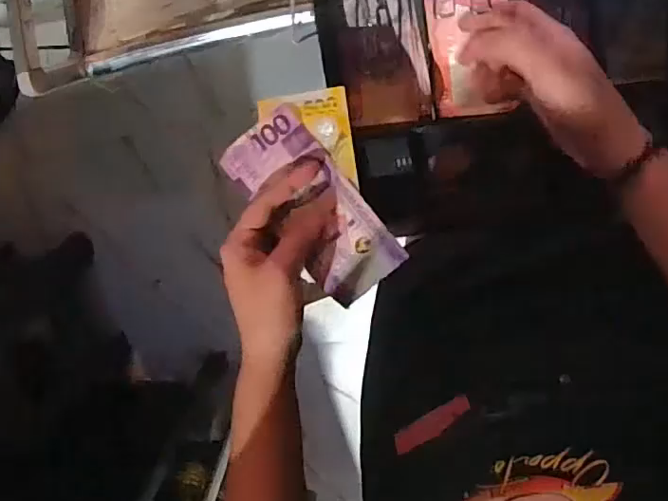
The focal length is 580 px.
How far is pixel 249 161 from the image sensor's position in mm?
421

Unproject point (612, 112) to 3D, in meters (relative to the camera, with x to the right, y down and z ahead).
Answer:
(0.154, -0.077, 0.292)

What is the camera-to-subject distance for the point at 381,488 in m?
0.464

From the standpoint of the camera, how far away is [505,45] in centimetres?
30.4

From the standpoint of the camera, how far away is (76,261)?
1495 mm

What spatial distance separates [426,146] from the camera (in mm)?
498

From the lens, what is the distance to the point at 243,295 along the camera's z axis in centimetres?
39.7

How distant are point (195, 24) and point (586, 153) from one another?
0.381 meters

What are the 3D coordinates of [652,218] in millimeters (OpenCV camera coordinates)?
(184, -16, 302)

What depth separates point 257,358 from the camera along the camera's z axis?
394 millimetres

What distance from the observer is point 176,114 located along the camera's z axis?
1.217 metres

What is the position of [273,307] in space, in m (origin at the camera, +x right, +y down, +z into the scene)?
(-0.041, 0.038, 0.389)

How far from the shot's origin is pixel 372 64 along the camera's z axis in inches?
18.81
